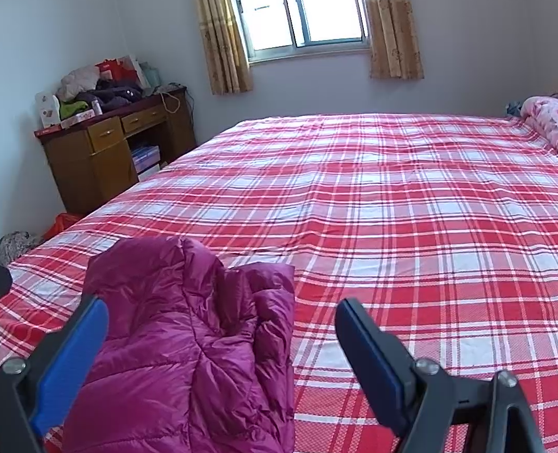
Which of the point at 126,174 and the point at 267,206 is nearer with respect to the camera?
the point at 267,206

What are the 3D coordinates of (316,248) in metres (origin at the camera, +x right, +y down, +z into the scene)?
(0.062, 0.036, 0.518)

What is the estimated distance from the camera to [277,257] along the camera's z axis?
51.2 cm

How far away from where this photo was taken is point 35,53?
1529 mm

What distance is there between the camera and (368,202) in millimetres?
626

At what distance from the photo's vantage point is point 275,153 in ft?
3.209

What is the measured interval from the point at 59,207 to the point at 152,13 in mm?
1640

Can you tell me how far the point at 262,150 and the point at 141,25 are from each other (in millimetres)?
1806

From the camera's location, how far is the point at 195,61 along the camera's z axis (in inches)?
78.10

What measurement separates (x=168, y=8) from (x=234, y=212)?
2.027m

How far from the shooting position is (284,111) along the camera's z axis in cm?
204.1

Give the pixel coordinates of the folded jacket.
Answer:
(186, 359)

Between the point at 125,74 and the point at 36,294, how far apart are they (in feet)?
6.700

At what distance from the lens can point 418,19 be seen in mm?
1497

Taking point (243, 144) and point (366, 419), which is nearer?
point (366, 419)

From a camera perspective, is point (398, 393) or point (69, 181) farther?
point (69, 181)

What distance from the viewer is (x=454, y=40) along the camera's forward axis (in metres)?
1.487

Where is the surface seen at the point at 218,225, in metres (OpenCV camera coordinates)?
(-0.121, -0.001, 0.626)
